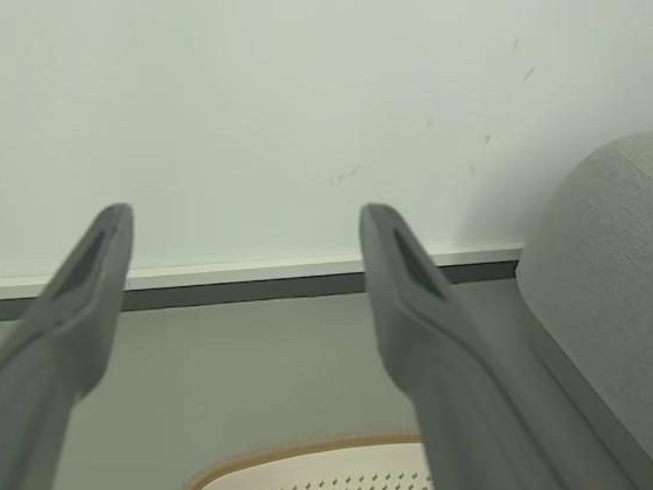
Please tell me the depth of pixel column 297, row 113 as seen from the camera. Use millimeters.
651 millimeters

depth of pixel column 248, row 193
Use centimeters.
69.5 centimeters

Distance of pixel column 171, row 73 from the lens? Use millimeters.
578 millimeters

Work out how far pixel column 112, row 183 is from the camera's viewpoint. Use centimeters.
62.9 centimeters

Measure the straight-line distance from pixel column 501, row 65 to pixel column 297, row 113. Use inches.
10.1 inches

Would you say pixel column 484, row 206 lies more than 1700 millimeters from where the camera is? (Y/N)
N

